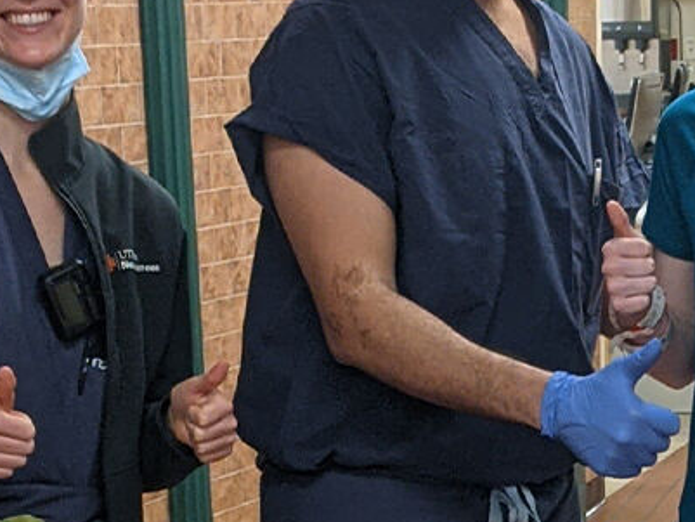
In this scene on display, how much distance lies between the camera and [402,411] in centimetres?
210

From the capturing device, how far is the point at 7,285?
2084mm

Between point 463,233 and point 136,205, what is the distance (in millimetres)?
410

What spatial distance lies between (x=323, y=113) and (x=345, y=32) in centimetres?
11

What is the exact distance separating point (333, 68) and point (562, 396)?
1.53ft

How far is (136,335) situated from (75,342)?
0.25 ft

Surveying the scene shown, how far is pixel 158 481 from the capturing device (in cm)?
220

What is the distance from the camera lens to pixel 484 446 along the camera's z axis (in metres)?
2.10

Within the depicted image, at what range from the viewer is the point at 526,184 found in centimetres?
212

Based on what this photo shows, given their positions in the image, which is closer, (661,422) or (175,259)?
(661,422)

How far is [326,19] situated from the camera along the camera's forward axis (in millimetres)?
2120

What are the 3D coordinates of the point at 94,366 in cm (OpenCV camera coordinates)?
(-29, 12, 213)

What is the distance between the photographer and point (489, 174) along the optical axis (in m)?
2.10

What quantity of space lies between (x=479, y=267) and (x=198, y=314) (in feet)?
6.79

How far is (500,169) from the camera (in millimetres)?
2108

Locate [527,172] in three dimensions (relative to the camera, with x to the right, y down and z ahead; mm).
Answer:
(212, -104, 2124)

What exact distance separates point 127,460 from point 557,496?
517 millimetres

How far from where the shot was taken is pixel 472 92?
2119 millimetres

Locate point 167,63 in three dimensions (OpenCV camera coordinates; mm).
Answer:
(-382, -423, 3925)
